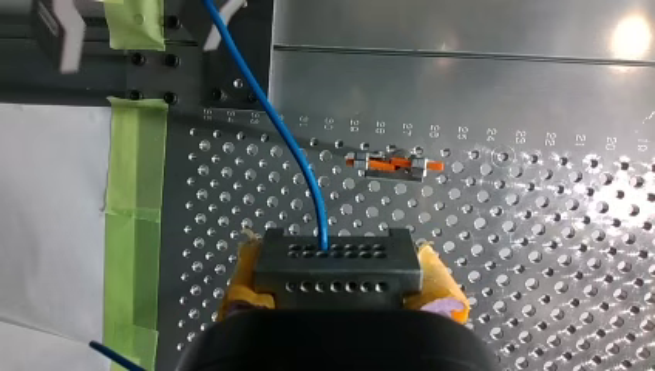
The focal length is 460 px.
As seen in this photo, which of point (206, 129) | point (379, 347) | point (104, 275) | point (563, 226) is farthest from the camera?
point (104, 275)

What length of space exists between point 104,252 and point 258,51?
21.5 centimetres

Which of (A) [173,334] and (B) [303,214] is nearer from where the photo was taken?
(B) [303,214]

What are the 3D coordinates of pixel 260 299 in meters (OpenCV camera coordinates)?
(-0.017, 0.024, 0.113)

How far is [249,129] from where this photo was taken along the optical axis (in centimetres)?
36.9

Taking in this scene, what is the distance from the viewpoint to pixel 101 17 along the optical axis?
389 millimetres

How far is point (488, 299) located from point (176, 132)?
277mm

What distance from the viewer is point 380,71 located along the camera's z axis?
348mm

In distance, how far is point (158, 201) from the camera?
0.39m

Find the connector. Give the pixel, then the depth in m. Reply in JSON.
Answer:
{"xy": [337, 268], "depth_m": 0.114}

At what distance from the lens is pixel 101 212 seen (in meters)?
0.40

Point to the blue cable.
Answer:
[298,155]

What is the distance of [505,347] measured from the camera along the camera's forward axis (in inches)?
13.73

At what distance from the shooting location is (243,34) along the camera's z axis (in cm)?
36.0

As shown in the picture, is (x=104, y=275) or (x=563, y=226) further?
(x=104, y=275)

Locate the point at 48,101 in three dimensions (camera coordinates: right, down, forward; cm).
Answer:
(-24.2, -8.4, 40.3)

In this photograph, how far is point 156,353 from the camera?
0.40 meters

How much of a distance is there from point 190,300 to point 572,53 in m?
0.35

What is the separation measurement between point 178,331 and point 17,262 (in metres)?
0.16
